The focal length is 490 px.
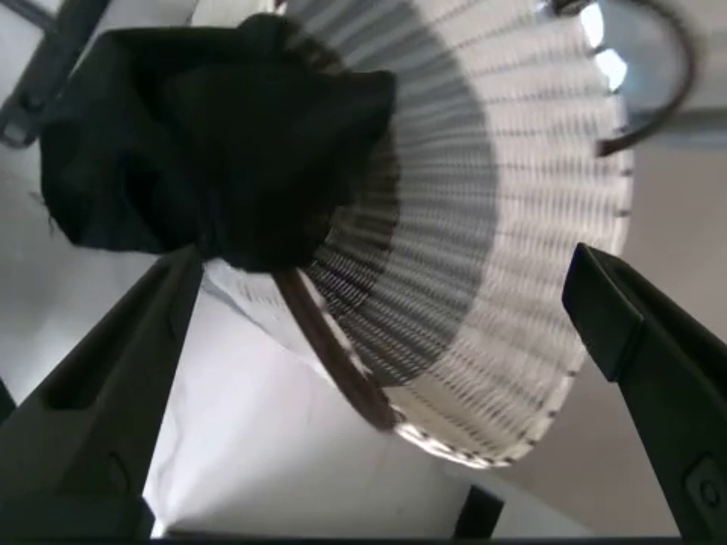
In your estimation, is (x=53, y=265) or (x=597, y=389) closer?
(x=53, y=265)

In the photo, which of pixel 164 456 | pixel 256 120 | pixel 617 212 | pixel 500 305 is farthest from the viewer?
pixel 164 456

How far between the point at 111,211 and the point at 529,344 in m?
0.423

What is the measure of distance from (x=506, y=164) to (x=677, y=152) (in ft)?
2.197

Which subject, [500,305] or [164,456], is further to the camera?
[164,456]

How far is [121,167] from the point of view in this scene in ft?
0.681

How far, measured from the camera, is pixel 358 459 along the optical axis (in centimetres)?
95.4

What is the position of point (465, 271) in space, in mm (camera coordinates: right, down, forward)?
(120, -1, 585)

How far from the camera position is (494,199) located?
551mm

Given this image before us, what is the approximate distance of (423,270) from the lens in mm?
631

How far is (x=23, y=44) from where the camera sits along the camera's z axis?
0.503m

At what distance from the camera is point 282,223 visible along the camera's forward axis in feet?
0.710

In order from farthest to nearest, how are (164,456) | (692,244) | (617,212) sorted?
(692,244)
(164,456)
(617,212)

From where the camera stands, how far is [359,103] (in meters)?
0.221

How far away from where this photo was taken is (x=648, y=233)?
38.13 inches

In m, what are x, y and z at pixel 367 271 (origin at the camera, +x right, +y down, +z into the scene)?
(0.005, -0.002, 0.694)

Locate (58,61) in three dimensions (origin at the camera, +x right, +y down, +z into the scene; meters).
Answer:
(-0.328, -0.227, 0.511)

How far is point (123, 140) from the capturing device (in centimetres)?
20.1

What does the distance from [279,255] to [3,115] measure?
1.536ft

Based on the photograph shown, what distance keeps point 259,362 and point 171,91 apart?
61.9 cm

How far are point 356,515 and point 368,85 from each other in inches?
37.52

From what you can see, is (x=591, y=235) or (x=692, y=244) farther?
(x=692, y=244)

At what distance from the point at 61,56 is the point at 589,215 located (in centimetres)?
56.9
